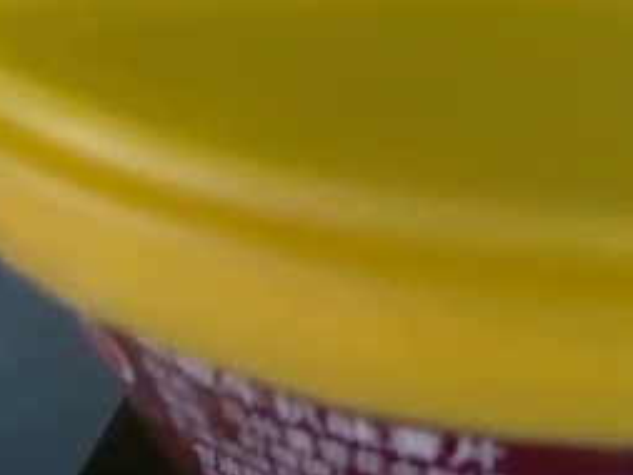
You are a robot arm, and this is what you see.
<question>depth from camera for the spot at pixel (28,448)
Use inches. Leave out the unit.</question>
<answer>14.0</answer>
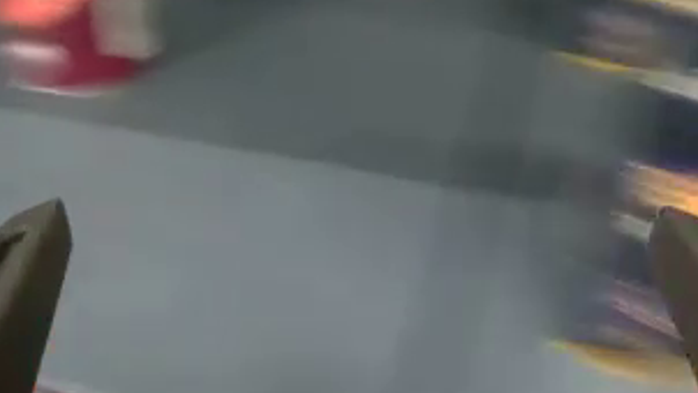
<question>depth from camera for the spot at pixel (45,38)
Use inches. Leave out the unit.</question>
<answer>13.5</answer>
